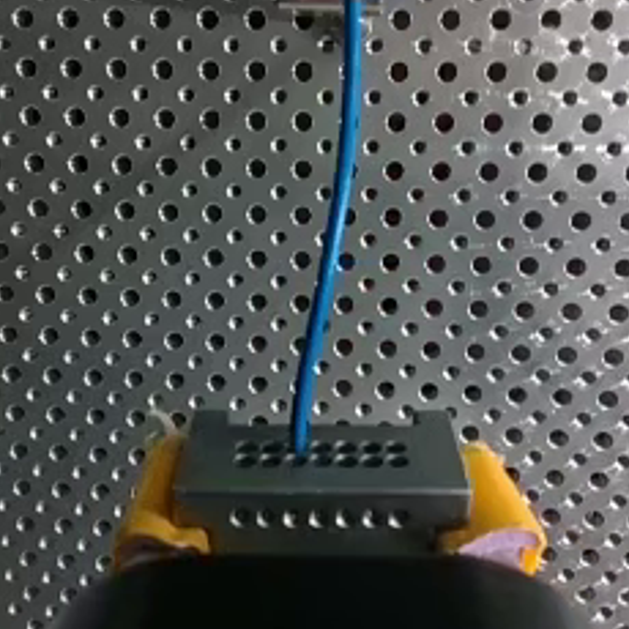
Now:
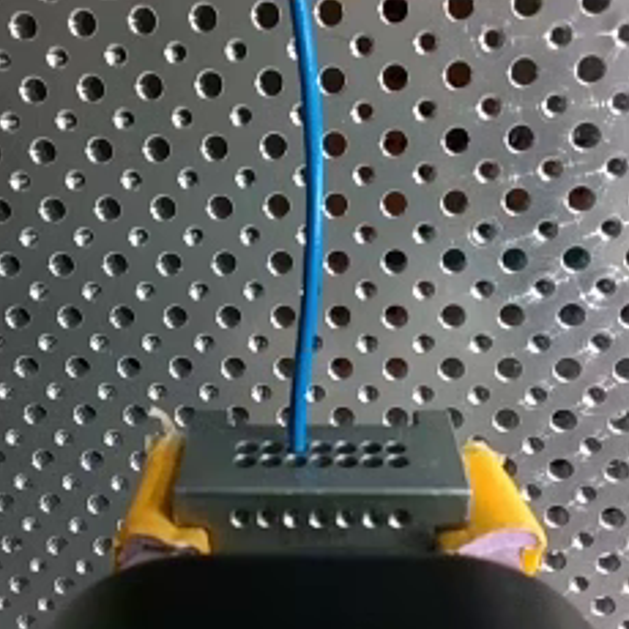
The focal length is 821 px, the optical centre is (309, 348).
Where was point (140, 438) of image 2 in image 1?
hidden
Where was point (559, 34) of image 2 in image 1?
[497, 370]
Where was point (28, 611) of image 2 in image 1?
out of view
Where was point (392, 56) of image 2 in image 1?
[384, 376]
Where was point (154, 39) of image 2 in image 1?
[222, 354]
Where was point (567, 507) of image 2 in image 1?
out of view
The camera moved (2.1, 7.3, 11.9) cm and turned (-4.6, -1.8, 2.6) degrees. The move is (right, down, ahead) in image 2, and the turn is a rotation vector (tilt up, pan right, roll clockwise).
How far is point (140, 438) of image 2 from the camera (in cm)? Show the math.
Same point in image 1: hidden, so can't triangulate
Depth ~ 32.2 cm
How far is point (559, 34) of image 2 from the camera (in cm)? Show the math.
Same point in image 1: (497, 370)
Lens distortion: small
Corrected for the turn = (497, 370) rotated by (4.6, 1.8, -2.6) degrees = (524, 295)
Shift in y = 295 - 34 = 261 px
Pixels from centre = 295 - 348 = -53 px
Depth = (focal length * move down - pixels from centre * move ahead) / shift = (821 * 7.3 - (-53) * 11.9) / 261 = (5993.3 - (-630.7)) / 261 = 6624 / 261 = 25.4 cm
